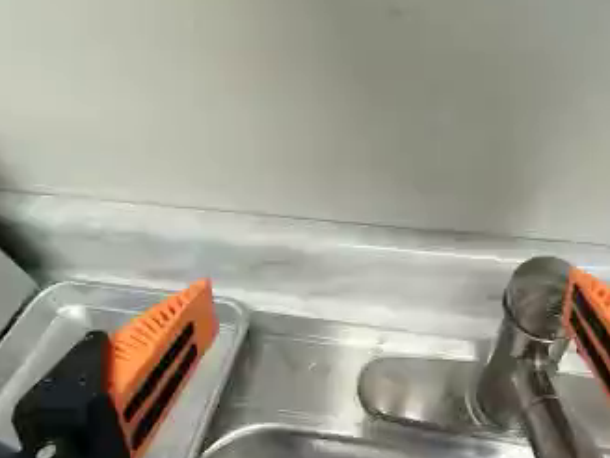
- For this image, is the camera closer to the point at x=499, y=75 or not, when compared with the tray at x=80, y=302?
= Yes.
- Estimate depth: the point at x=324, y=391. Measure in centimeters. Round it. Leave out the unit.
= 42
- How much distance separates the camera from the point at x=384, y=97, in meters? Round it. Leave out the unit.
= 0.30
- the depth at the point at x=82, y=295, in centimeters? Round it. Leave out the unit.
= 53
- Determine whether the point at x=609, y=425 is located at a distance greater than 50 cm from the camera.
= No.
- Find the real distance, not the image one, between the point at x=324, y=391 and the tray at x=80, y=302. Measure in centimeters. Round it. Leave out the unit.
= 28
